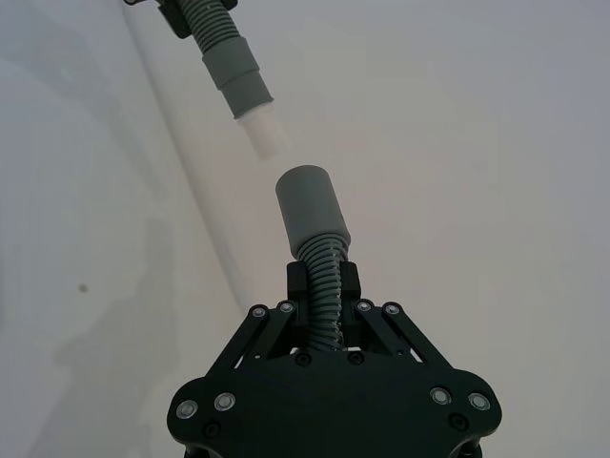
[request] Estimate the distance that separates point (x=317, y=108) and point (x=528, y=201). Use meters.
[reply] 0.251 m
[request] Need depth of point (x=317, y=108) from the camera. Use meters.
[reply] 0.399 m
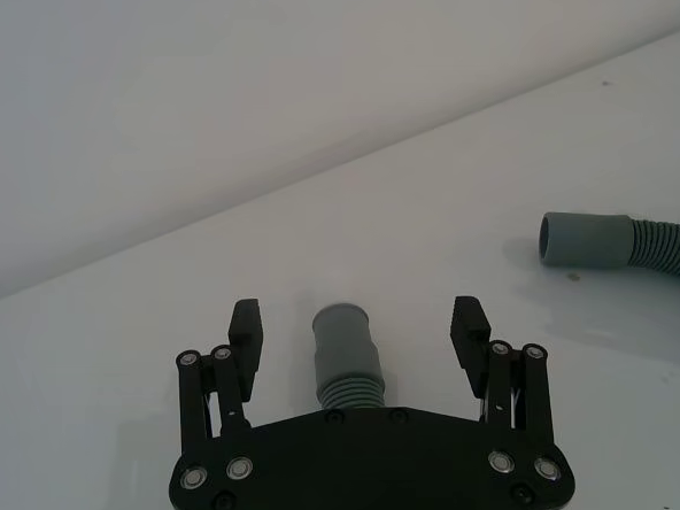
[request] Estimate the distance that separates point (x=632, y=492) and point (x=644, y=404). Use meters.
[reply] 0.045 m
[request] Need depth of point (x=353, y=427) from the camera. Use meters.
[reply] 0.108 m
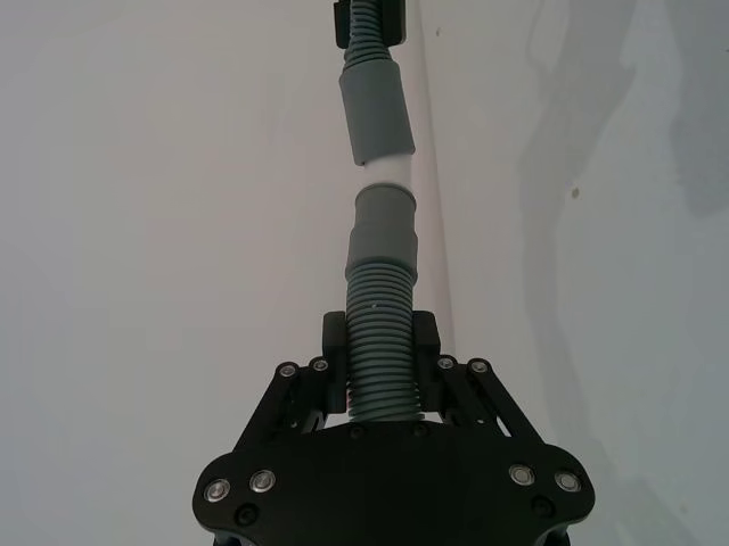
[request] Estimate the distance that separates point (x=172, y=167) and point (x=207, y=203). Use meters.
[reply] 0.056 m
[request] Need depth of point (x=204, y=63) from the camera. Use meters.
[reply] 0.492 m
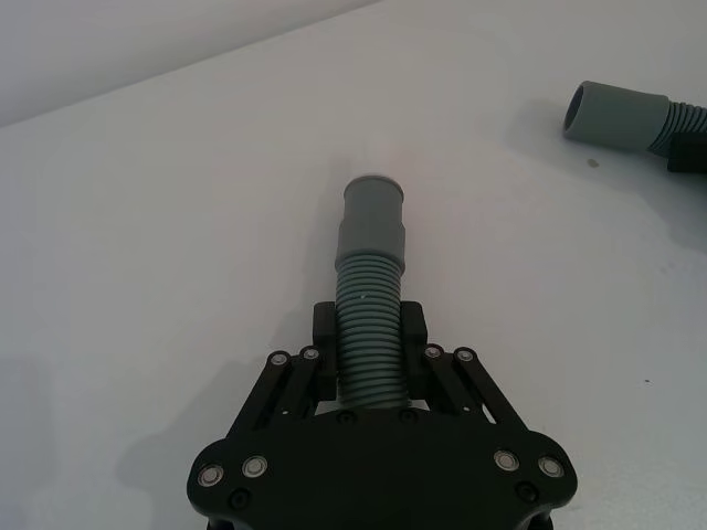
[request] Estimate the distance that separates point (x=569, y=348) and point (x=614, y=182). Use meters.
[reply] 0.112 m
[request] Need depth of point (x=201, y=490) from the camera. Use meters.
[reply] 0.089 m
